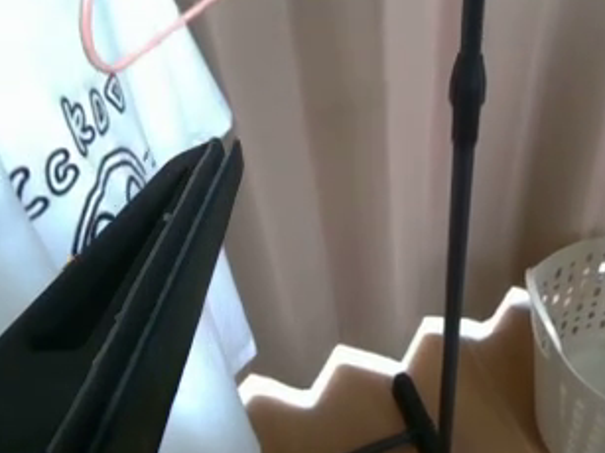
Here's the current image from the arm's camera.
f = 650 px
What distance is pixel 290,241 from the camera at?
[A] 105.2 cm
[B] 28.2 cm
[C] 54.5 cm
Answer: A
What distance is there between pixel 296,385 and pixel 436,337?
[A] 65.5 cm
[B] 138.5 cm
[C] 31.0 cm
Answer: C
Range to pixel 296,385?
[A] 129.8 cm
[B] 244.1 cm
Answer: A
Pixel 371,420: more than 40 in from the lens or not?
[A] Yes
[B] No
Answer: A
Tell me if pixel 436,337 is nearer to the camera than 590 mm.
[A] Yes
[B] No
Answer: B
